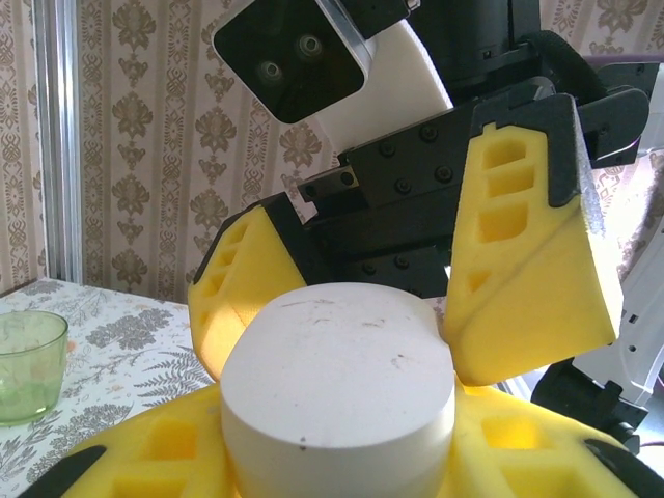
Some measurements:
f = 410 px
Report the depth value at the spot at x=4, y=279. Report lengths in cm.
63.4
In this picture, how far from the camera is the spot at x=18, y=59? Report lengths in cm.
58.5
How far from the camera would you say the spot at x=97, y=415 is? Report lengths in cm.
42.9
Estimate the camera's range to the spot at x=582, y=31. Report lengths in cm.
57.8
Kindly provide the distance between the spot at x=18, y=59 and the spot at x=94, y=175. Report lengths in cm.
19.2
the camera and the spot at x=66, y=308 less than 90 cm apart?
Yes
